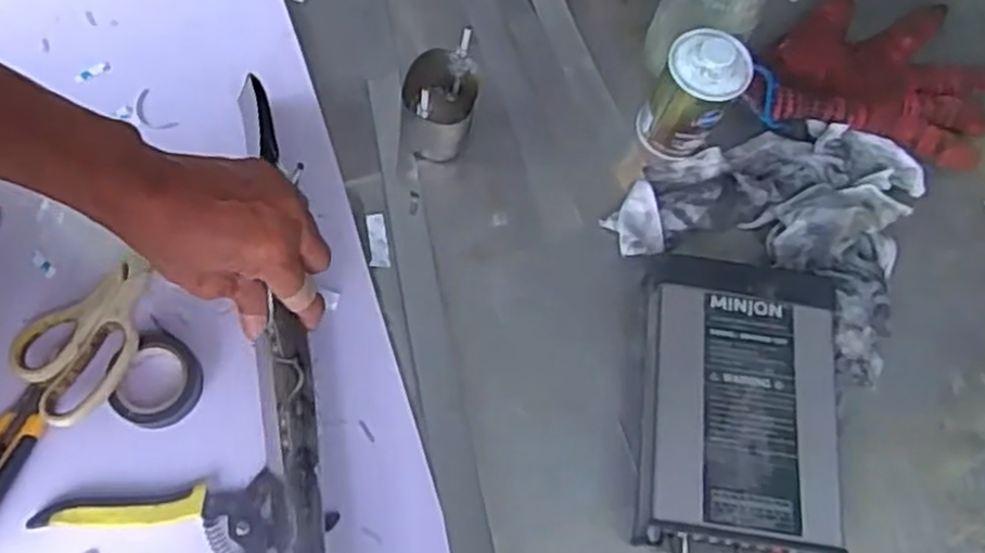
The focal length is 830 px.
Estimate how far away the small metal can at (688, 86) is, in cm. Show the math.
Opposite edges: (725, 32), (664, 159)
True size ≈ 9.9 cm
Size in the image = √((725 - 664)² + (159 - 32)²) = 141 px
Distance from the camera = focal length · true size / size in the image = 830 · 9.9 / 141 = 58.3 cm
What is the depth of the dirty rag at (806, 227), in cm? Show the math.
Opposite edges: (601, 220), (877, 376)
True size ≈ 22.4 cm
Size in the image = √((877 - 601)² + (376 - 220)²) = 317 px
Distance from the camera = focal length · true size / size in the image = 830 · 22.4 / 317 = 58.6 cm
